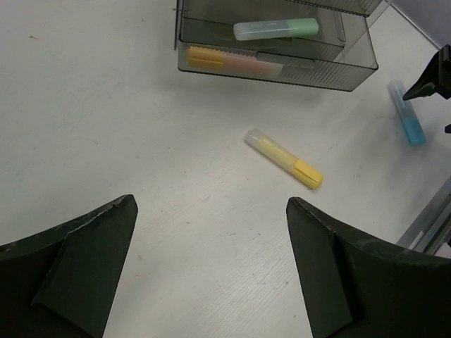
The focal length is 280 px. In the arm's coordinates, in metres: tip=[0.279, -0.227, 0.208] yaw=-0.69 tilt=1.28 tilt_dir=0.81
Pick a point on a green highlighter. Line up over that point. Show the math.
Green highlighter: at (276, 29)
Where the gripper would land: (182, 245)
Offset right in the picture ≈ 0.102 m
Offset up in the picture ≈ 0.269 m
Picture right, in the arm's axes = (cos(yaw), sin(yaw)) = (cos(-0.69), sin(-0.69)) = (0.771, -0.637)
Picture up, in the arm's axes = (-sin(yaw), cos(yaw)) = (0.637, 0.771)
Move = offset right * picture right + offset up * picture up = 0.102 * (0.771, -0.637) + 0.269 * (0.637, 0.771) = (0.250, 0.142) m
Target = tip + move = (0.279, -0.227) + (0.250, 0.142) = (0.529, -0.085) m
Length of the move = sqrt(0.250^2 + 0.142^2) = 0.288 m
Lined up before the move (within 0.02 m)? 0.288 >= 0.02, so no
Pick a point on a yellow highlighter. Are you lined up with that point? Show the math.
Yellow highlighter: at (283, 158)
Where the gripper would land: (182, 245)
Offset right in the picture ≈ 0.128 m
Offset up in the picture ≈ 0.116 m
Picture right, in the arm's axes = (cos(yaw), sin(yaw)) = (cos(-0.69), sin(-0.69)) = (0.771, -0.637)
Picture up, in the arm's axes = (-sin(yaw), cos(yaw)) = (0.637, 0.771)
Move = offset right * picture right + offset up * picture up = 0.128 * (0.771, -0.637) + 0.116 * (0.637, 0.771) = (0.173, 0.008) m
Target = tip + move = (0.279, -0.227) + (0.173, 0.008) = (0.452, -0.219) m
Length of the move = sqrt(0.173^2 + 0.008^2) = 0.173 m
Lined up (within 0.02 m)? 0.173 >= 0.02, so no
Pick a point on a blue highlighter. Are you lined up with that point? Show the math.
Blue highlighter: at (407, 122)
Where the gripper would land: (182, 245)
Offset right in the picture ≈ 0.344 m
Offset up in the picture ≈ 0.197 m
Picture right, in the arm's axes = (cos(yaw), sin(yaw)) = (cos(-0.69), sin(-0.69)) = (0.771, -0.637)
Picture up, in the arm's axes = (-sin(yaw), cos(yaw)) = (0.637, 0.771)
Move = offset right * picture right + offset up * picture up = 0.344 * (0.771, -0.637) + 0.197 * (0.637, 0.771) = (0.391, -0.067) m
Target = tip + move = (0.279, -0.227) + (0.391, -0.067) = (0.670, -0.294) m
Length of the move = sqrt(0.391^2 + (-0.067)^2) = 0.397 m
Lined up (within 0.02 m)? 0.397 >= 0.02, so no
